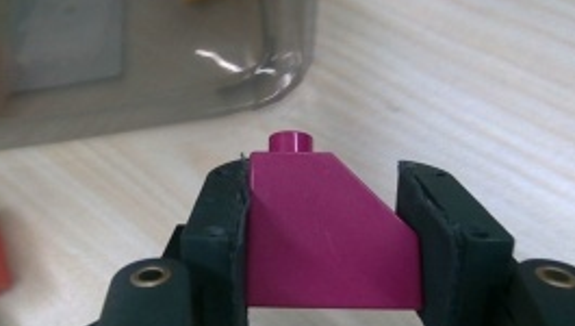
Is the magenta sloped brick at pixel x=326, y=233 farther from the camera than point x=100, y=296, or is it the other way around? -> The farther one is point x=100, y=296.
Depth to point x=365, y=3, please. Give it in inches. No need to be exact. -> Point x=365, y=3 sits about 8 in away.
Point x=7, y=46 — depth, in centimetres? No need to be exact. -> It's roughly 20 cm from the lens.
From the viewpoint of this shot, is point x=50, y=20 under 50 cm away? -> Yes
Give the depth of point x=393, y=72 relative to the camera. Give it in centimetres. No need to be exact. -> Approximately 18 cm.
